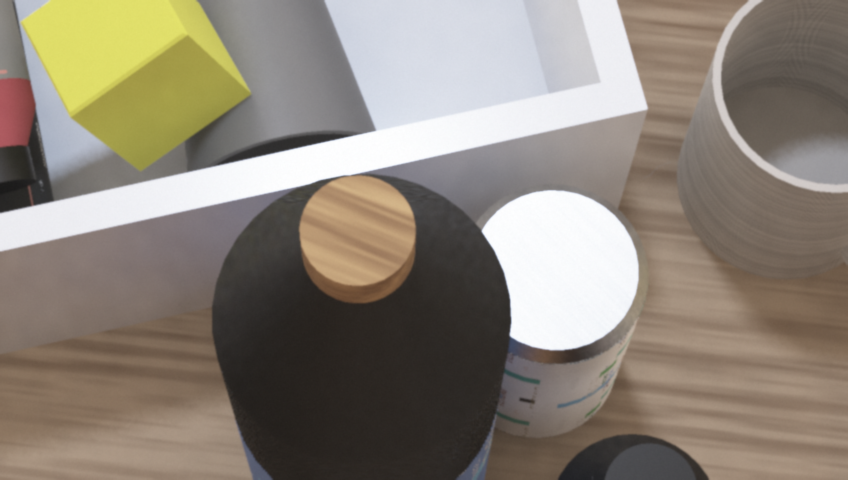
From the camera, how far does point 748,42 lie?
33.36 inches

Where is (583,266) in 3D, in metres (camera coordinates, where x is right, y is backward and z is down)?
(0.056, -0.759, 0.009)

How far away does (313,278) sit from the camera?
57.1 cm

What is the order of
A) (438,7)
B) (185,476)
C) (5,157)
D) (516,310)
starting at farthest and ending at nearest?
(438,7)
(185,476)
(5,157)
(516,310)

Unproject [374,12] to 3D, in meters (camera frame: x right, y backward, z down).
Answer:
(-0.021, -0.918, -0.096)

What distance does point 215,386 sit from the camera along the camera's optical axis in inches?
34.22

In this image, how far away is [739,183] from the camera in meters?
0.814

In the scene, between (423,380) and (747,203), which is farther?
(747,203)

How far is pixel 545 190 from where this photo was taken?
2.520 feet

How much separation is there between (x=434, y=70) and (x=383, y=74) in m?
0.021

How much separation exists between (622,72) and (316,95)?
121mm

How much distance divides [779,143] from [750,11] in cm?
10.5

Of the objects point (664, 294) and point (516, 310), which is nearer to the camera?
point (516, 310)

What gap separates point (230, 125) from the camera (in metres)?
0.824

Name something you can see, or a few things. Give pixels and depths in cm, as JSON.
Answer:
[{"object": "can", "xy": [563, 303], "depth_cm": 75.5}]

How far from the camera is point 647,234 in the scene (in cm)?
89.2

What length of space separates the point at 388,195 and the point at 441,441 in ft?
0.312

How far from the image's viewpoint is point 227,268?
0.636 metres
